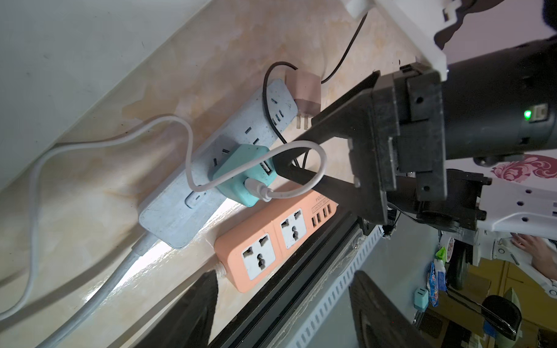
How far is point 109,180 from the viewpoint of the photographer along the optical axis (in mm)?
154

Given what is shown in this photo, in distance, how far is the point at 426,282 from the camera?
0.668 metres

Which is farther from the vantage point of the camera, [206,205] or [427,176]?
[206,205]

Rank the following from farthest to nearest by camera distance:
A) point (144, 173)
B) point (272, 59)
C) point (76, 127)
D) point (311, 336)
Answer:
point (311, 336)
point (272, 59)
point (144, 173)
point (76, 127)

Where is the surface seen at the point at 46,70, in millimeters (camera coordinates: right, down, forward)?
(-136, -57, 120)

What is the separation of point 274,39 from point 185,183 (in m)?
0.179

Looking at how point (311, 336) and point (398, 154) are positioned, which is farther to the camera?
point (311, 336)

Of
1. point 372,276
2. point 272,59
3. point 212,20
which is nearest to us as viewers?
point 212,20

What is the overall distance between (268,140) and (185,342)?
162 millimetres

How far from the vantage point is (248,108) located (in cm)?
18.9

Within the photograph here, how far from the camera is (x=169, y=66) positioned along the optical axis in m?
0.170

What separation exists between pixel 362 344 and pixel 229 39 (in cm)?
23.5

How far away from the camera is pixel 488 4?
1.367ft

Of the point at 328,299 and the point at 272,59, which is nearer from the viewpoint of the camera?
the point at 272,59

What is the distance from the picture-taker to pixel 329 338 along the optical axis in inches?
13.73

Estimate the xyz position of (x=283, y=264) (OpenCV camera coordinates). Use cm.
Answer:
(0.7, 11.2, 27.6)

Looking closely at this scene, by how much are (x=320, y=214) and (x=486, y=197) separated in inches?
9.99

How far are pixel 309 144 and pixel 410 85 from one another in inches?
2.22

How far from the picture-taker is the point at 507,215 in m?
0.274

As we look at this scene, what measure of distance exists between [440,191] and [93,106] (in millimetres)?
215

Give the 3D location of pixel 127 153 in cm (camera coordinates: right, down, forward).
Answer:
(-11.6, -1.5, 15.9)

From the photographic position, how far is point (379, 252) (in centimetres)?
43.8

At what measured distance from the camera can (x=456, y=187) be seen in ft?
1.065
